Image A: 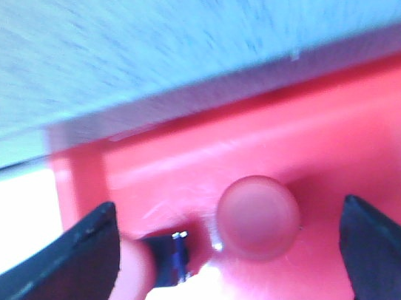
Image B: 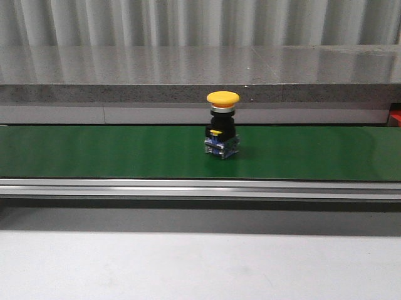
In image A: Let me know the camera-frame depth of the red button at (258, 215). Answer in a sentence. The red button at (258, 215) sits 16.4cm from the camera.
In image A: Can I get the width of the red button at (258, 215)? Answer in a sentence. The real-world width of the red button at (258, 215) is close to 3.8cm.
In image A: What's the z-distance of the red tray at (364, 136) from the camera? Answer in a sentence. Along the camera's viewing axis, the red tray at (364, 136) is 23.9cm out.
